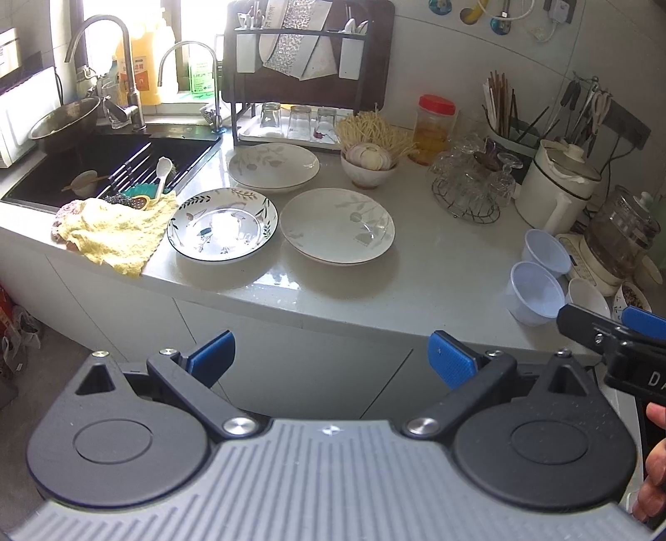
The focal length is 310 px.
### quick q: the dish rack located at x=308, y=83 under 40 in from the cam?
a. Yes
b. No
a

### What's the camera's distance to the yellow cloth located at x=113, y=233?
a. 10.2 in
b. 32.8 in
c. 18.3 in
c

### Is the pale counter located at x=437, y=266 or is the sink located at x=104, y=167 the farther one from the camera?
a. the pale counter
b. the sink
b

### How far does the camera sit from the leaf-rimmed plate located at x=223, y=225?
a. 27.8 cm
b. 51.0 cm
b

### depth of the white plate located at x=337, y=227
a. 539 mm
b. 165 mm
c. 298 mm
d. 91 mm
a

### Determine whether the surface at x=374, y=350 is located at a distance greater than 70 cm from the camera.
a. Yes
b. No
b

